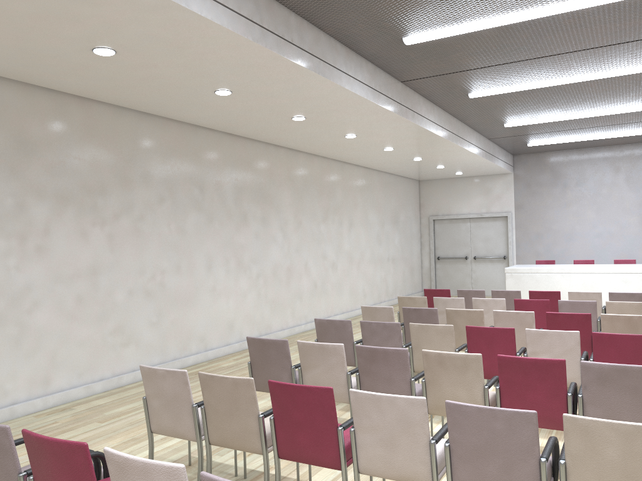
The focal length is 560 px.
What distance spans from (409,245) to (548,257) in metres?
3.77

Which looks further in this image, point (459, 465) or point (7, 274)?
point (7, 274)

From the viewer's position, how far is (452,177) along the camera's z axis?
641 inches

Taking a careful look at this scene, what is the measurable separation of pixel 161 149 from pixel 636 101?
7965 mm

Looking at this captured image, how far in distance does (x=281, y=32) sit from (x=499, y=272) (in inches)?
482

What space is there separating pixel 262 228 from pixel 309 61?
4.37 m

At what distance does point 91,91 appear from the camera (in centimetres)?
631

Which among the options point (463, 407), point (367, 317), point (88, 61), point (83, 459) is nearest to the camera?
point (83, 459)

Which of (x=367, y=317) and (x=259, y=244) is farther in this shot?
(x=259, y=244)

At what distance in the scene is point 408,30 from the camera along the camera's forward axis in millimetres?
6056

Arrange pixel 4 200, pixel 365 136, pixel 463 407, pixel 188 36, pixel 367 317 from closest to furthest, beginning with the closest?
pixel 463 407, pixel 188 36, pixel 4 200, pixel 367 317, pixel 365 136

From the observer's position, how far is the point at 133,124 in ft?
23.7

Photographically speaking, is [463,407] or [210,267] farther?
[210,267]

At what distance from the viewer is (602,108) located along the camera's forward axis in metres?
10.1

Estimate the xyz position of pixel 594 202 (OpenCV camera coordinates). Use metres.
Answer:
(7.16, -1.01, 14.59)

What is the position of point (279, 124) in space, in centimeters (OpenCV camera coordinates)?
(-61, -175, 831)

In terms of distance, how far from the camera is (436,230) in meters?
16.7

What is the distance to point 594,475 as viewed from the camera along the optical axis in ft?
8.40

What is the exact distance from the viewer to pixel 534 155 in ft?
50.2

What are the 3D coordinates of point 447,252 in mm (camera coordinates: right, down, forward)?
(3769, 349, 16590)

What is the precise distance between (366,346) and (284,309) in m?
5.94

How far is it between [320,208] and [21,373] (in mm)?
6820

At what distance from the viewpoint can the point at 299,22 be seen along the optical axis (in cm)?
558
